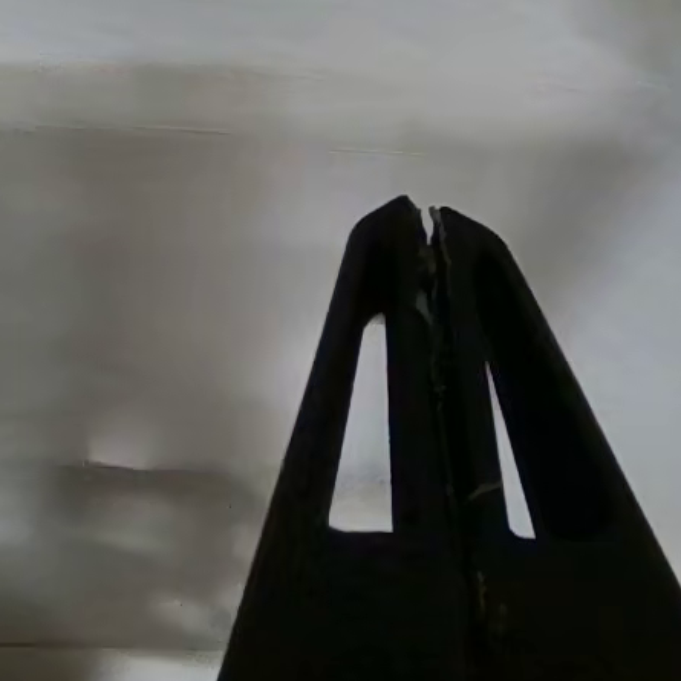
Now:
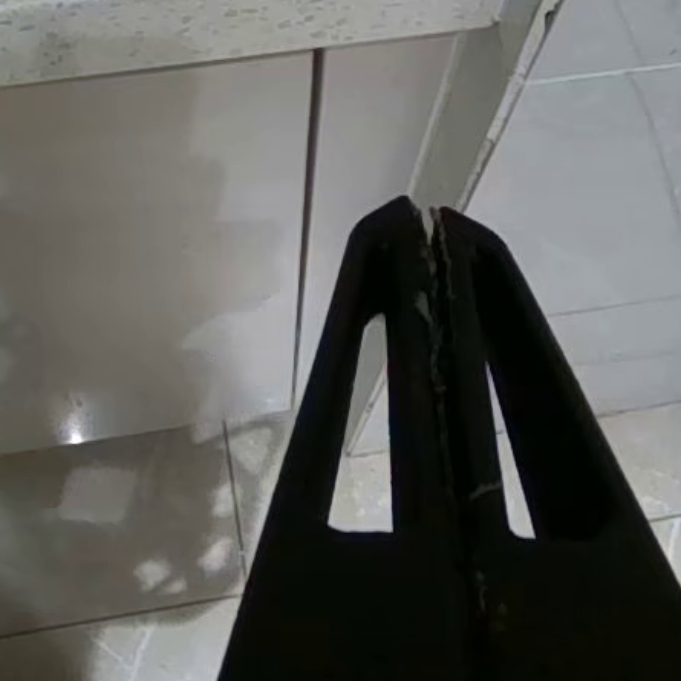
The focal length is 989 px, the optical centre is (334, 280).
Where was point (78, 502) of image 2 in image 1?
[115, 525]
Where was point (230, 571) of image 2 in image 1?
hidden
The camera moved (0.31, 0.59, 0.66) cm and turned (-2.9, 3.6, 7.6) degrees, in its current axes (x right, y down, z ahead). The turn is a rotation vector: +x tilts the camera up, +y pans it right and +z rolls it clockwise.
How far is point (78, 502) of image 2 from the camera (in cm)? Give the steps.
In image 1: (115, 525)
Lens distortion: small
Without the rotation = (115, 525) rotated by (2.9, -3.6, -7.6) degrees = (83, 507)
Shift in x = 83 - 78 = 5 px, too small to triangulate
Depth ~ 103.8 cm
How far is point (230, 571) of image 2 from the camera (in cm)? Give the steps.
In image 1: hidden, so can't triangulate
Depth ~ 104.0 cm
